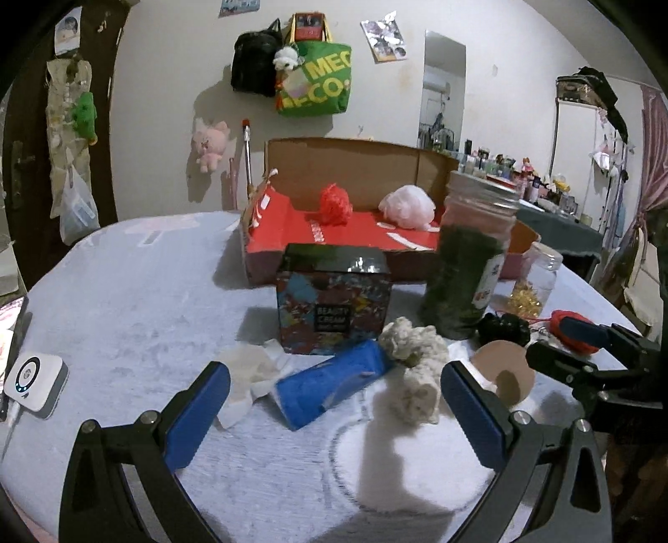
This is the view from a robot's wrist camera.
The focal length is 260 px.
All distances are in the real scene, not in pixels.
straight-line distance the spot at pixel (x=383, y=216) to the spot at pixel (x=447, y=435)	40 cm
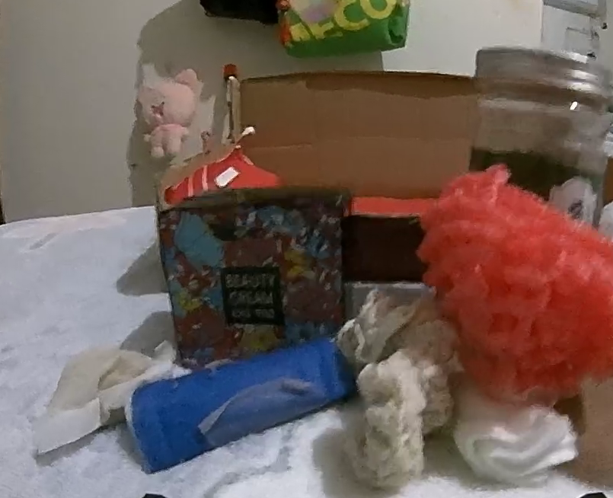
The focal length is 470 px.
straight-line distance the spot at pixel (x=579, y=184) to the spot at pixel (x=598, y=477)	10 cm
